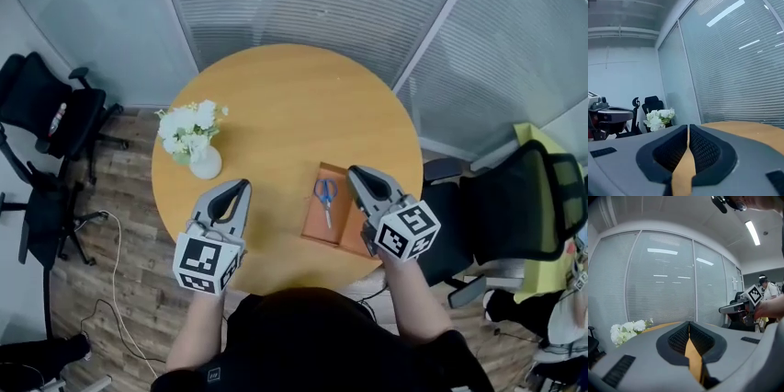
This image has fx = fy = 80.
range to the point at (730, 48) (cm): 60.0
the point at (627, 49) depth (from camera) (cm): 165.8
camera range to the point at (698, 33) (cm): 82.0
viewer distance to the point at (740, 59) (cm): 56.2
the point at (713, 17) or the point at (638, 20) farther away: point at (638, 20)
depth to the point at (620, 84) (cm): 162.0
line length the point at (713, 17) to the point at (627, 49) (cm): 219.9
